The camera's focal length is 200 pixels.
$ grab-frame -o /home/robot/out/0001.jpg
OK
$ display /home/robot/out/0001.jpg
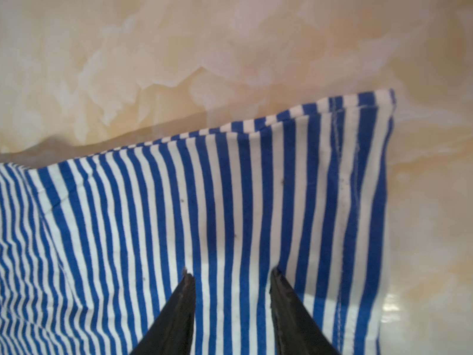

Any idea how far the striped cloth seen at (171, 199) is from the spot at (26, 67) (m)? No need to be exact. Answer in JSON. {"estimate_m": 0.11}
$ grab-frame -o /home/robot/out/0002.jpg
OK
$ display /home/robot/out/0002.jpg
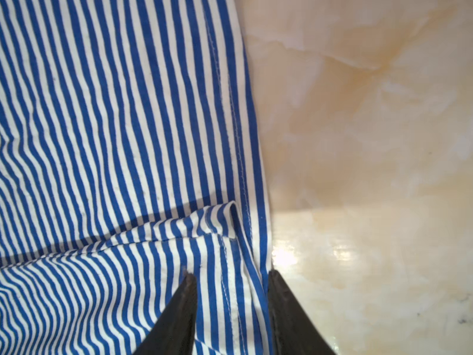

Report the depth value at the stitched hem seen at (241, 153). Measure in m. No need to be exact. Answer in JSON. {"estimate_m": 0.12}
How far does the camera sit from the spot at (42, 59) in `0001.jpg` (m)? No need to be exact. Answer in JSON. {"estimate_m": 0.11}
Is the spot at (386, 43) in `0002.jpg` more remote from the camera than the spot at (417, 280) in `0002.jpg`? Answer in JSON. {"estimate": false}
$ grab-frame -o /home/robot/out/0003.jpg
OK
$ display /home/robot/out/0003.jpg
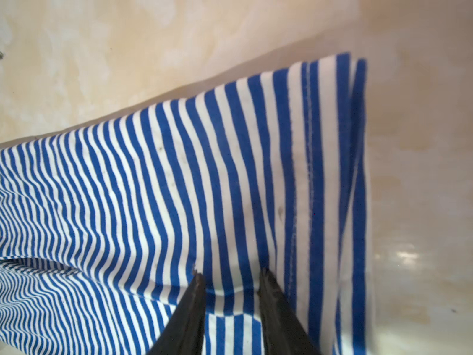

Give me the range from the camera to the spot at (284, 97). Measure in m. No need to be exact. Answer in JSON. {"estimate_m": 0.07}
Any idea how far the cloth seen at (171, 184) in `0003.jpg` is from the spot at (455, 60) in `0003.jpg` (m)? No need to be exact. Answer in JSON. {"estimate_m": 0.11}
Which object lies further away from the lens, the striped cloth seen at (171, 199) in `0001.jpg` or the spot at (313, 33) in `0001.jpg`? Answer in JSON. {"estimate": "striped cloth seen at (171, 199) in `0001.jpg`"}
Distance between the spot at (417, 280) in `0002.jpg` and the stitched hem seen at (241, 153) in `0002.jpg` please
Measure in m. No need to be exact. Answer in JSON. {"estimate_m": 0.12}
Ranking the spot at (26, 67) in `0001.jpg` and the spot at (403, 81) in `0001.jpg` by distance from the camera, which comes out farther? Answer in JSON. {"estimate": "spot at (26, 67) in `0001.jpg`"}
